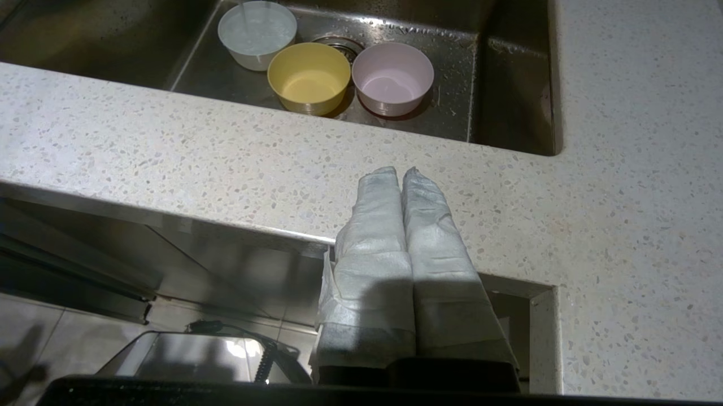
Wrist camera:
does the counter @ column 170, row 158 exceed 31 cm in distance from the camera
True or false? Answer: False
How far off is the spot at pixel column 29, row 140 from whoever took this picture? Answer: Estimated at 22.8 cm.
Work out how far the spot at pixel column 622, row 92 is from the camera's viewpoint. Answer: It's about 27.8 cm away.
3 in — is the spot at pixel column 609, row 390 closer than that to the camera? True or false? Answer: False
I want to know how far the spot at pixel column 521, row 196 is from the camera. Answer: Roughly 22.9 cm from the viewpoint.
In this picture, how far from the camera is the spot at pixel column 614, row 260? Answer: Around 21.3 cm.
